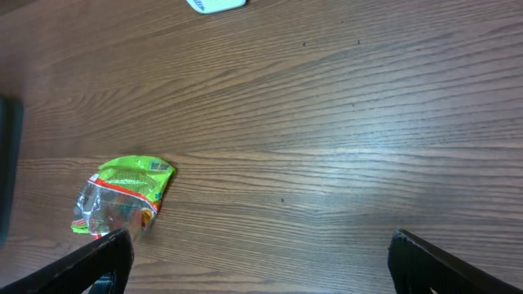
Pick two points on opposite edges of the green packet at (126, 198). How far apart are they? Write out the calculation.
Real size ≈ 10.6 cm
Opposite edges: (88, 182), (157, 212)
Size in pixels = √((157 − 88)² + (212 − 182)²) = 75 px
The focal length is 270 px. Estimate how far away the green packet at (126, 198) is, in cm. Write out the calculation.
Depth = focal length × real size ÷ size in pixels = 270 × 10.6 ÷ 75 = 38.2 cm
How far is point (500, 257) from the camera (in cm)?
24.4
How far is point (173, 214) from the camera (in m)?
0.399
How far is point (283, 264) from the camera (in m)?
0.325
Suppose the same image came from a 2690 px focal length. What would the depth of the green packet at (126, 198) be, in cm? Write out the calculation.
Depth = focal length × real size ÷ size in pixels = 2690 × 10.6 ÷ 75 = 380.2 cm
